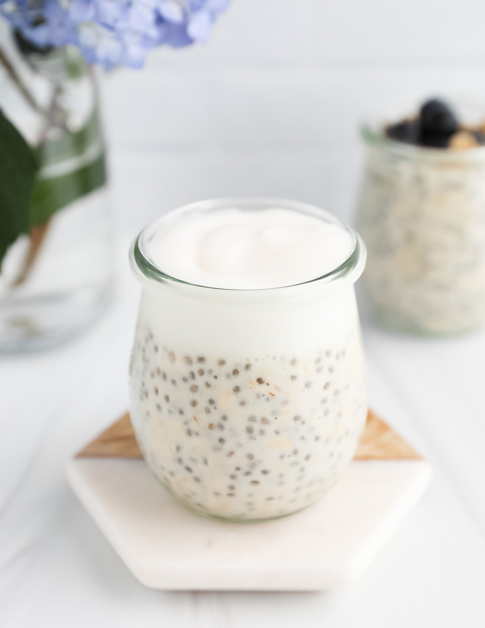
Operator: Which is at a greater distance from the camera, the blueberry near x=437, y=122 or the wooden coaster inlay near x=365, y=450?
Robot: the blueberry
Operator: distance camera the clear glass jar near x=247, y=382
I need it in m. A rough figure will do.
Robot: 0.28 meters
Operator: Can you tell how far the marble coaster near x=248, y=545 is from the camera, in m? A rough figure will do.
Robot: 0.30 meters
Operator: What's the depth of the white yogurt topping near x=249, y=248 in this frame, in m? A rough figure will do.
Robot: 0.29 meters
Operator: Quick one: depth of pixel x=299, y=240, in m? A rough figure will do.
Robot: 0.29 meters
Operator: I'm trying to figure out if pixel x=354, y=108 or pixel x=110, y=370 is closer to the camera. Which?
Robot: pixel x=110, y=370
